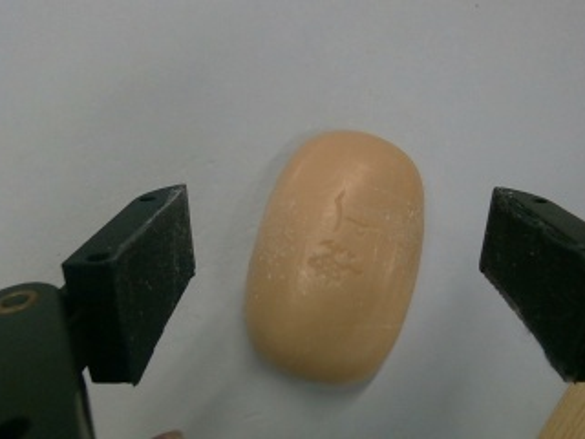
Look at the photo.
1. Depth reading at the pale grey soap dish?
not in this picture
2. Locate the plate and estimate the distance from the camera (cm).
not found
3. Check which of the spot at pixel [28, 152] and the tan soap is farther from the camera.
the spot at pixel [28, 152]
